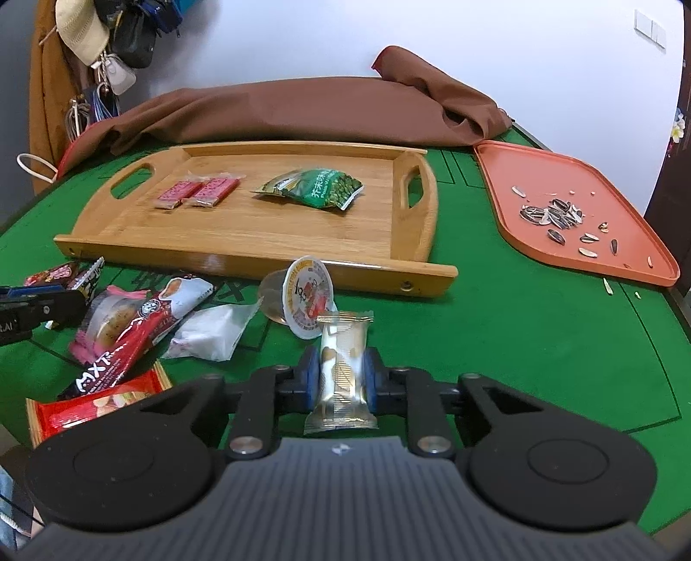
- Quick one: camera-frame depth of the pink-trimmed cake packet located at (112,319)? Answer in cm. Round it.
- ~17 centimetres
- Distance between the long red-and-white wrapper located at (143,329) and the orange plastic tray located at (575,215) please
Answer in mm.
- ~442 millimetres
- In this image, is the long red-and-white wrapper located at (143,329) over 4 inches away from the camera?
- yes
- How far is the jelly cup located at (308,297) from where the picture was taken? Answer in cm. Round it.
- ~18 centimetres
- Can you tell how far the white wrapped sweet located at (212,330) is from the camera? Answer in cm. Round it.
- ~16 centimetres
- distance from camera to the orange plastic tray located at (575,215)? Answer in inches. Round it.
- ~12 inches
